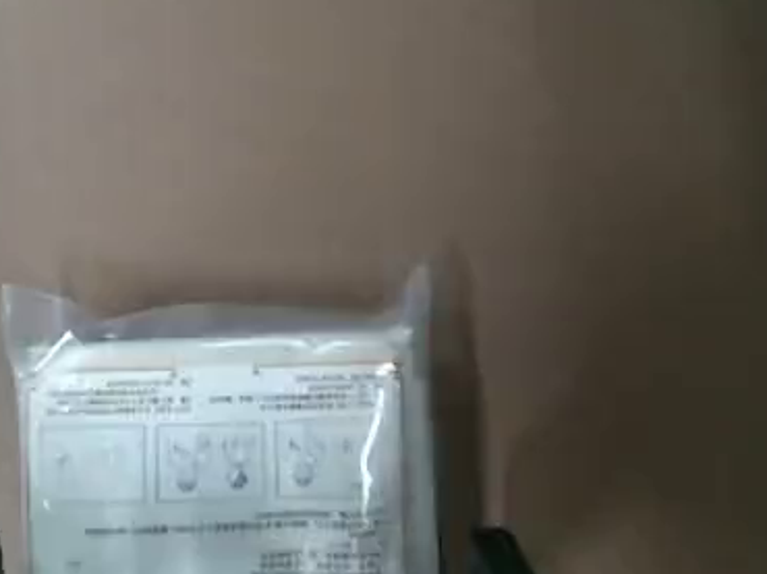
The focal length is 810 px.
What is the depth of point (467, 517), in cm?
15.4
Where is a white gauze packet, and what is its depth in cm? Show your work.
Position in the image: (220, 566)
Opposite edges: (25, 525), (439, 511)
Apparent size = √((439 − 25)² + (525 − 511)²) = 414 px
Physical size ≈ 7.5 cm
Depth = focal length × physical size / apparent size = 810 × 7.5 / 414 = 14.7 cm
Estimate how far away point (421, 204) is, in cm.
15.8
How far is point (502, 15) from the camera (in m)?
0.159
